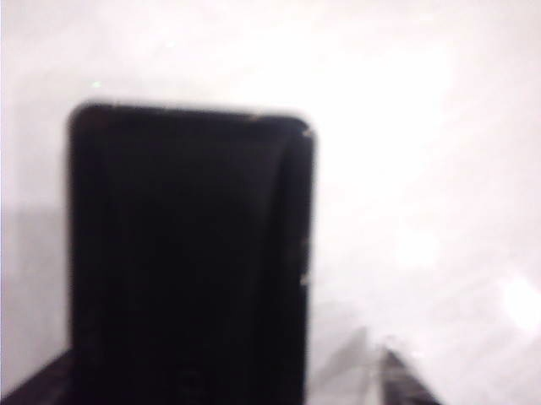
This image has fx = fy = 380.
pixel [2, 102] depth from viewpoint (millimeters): 139
